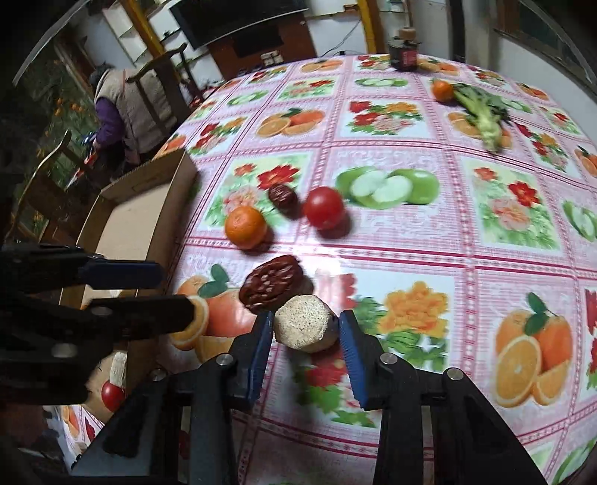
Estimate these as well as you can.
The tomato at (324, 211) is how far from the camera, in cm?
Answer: 15.1 cm
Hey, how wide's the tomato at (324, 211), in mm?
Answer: 27 mm
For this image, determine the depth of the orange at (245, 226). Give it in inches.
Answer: 6.4 in
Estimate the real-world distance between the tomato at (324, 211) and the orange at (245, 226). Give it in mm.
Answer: 58 mm
